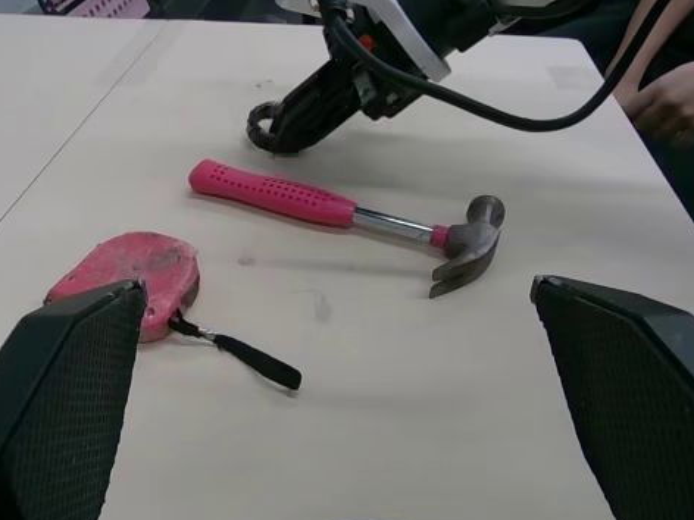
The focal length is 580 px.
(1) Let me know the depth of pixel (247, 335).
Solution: 26.7 centimeters
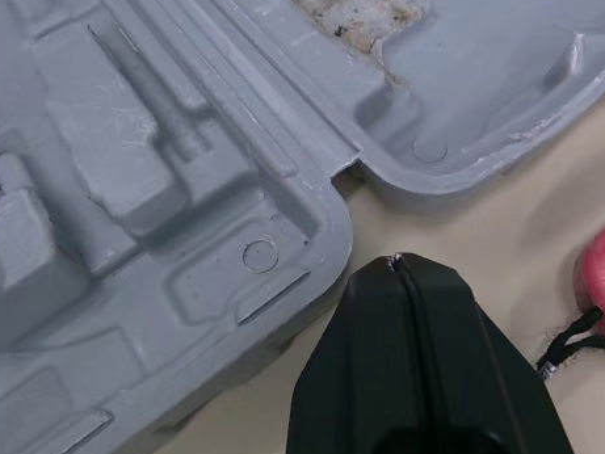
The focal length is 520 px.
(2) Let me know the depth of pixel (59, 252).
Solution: 11.2 centimeters
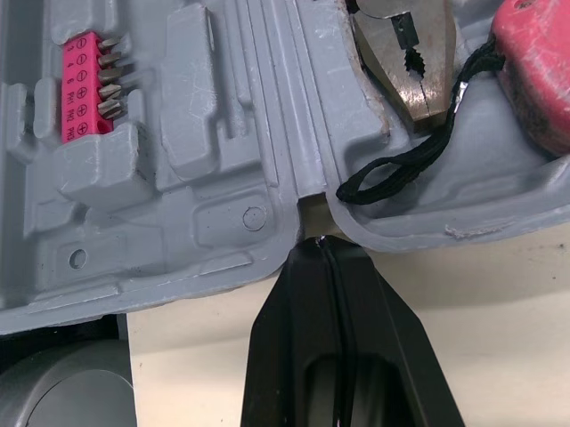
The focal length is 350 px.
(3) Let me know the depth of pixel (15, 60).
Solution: 15.1 centimeters
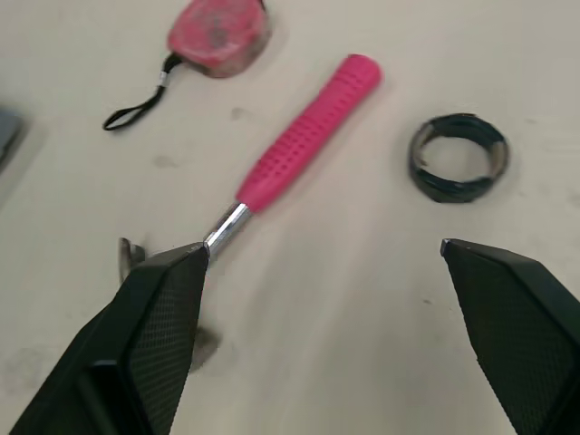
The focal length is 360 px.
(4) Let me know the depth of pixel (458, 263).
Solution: 9.5 centimeters
